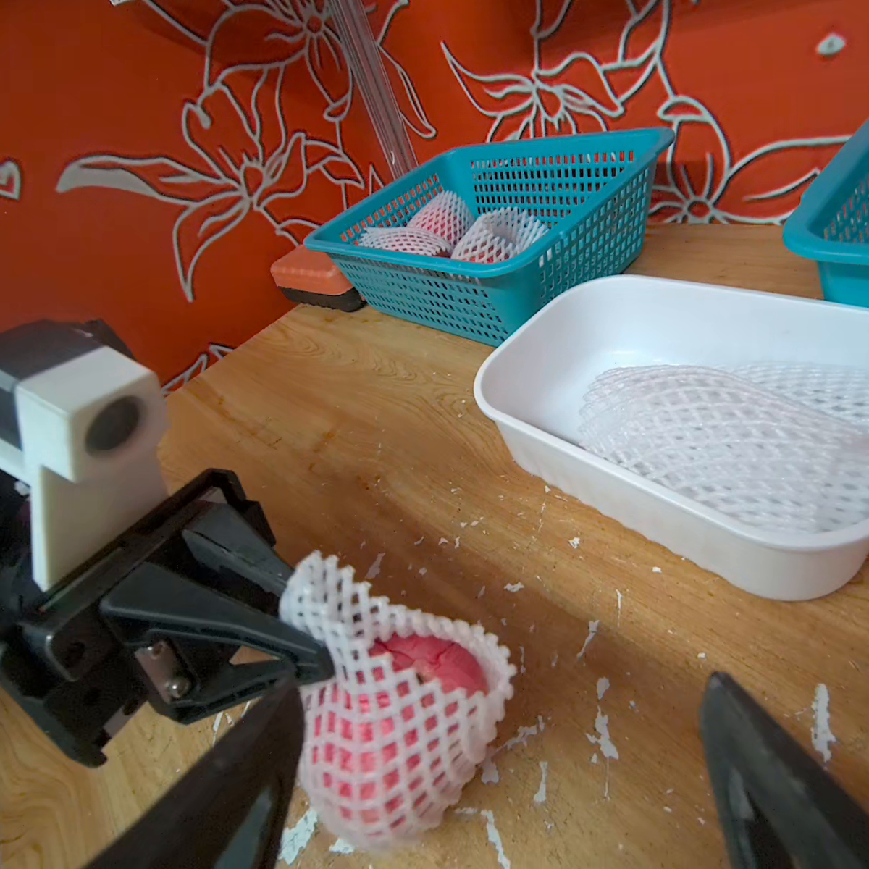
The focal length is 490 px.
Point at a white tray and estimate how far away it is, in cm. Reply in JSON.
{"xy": [623, 321], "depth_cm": 39.8}
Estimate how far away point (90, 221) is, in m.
0.59
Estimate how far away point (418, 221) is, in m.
0.60
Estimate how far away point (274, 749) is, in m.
0.08
